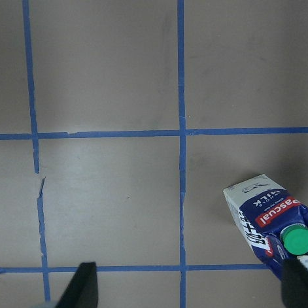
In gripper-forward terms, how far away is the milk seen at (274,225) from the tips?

17.4 centimetres

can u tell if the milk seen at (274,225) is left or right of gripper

right

